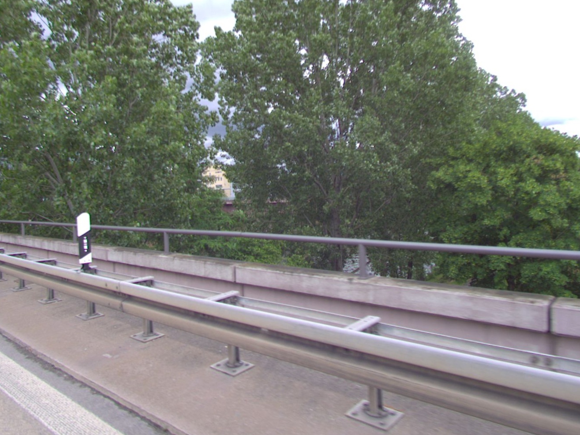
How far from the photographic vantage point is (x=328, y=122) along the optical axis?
24.1m

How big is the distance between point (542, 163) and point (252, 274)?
13.2 m

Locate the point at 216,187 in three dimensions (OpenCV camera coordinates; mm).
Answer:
(-3479, -1383, 20477)

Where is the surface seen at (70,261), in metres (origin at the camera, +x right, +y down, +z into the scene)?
(-4.11, 0.80, 8.02)

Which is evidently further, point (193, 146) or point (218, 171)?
point (218, 171)

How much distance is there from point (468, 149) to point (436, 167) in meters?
1.63

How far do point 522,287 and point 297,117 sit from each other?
511 inches

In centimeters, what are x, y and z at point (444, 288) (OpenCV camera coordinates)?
(1472, 654, 4359)

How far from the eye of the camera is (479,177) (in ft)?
62.5

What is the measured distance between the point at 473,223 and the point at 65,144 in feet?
61.1

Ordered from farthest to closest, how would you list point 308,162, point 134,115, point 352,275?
1. point 352,275
2. point 308,162
3. point 134,115

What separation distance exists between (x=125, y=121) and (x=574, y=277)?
18.0 m

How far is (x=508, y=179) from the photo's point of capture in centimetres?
1886

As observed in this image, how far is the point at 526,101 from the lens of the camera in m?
51.2

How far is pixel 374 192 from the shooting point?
2158 centimetres

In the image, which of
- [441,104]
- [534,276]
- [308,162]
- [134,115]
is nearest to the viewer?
[134,115]

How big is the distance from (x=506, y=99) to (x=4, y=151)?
1789 inches

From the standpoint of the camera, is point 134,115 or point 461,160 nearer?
point 134,115

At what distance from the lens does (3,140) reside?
13046 mm

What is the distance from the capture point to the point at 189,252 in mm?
16275

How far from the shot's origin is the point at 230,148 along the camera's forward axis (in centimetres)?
2574

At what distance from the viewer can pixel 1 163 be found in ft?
47.8
